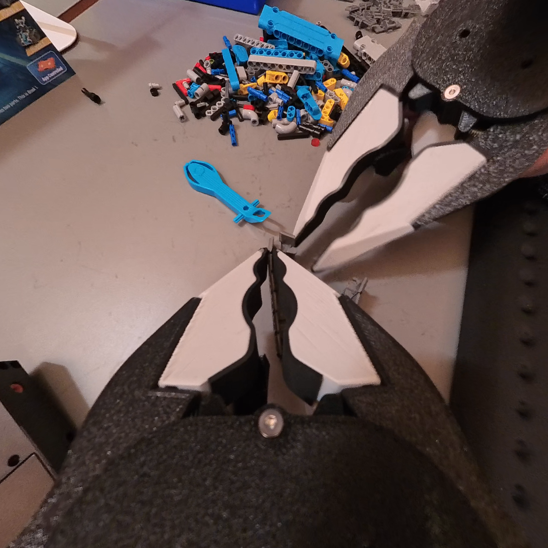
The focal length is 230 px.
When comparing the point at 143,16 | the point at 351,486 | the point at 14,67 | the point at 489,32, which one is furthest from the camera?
the point at 143,16

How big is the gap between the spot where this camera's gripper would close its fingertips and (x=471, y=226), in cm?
18.0

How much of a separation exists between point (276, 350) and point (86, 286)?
5.89 inches

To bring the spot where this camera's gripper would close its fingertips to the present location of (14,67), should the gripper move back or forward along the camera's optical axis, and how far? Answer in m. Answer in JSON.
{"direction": "forward", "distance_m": 0.063}

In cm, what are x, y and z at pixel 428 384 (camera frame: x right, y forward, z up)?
(4.3, 6.4, -3.0)

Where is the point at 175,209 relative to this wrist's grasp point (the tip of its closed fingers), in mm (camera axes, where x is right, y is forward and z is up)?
(-85, 45, 41)

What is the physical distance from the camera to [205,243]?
7.38 inches

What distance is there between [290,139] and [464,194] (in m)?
0.169

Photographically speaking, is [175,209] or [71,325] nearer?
[71,325]

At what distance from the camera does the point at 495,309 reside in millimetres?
158

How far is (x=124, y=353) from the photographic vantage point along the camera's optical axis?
6.21 inches

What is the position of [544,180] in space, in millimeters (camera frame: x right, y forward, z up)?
(223, 190, 77)

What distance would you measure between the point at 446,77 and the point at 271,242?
0.118m

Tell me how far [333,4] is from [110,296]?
1.491ft

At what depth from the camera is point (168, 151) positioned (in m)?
0.219

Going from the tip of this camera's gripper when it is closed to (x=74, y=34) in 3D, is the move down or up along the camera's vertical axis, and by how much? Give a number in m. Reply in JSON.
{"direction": "up", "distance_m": 0.265}

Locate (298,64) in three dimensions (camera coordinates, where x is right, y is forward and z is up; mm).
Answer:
(24, 228, 207)

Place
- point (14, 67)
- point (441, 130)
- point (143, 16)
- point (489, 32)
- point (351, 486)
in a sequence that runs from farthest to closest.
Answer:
1. point (143, 16)
2. point (14, 67)
3. point (441, 130)
4. point (489, 32)
5. point (351, 486)

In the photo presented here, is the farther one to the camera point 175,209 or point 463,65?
point 175,209

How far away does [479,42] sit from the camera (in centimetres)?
10.3

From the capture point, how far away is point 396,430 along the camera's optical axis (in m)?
0.054

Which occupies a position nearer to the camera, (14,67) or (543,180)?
(543,180)

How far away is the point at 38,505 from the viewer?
0.109 meters

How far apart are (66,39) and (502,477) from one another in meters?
0.541

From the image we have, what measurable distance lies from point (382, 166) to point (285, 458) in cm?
17.2

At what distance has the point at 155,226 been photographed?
19.1 cm

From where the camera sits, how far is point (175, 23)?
0.287 meters
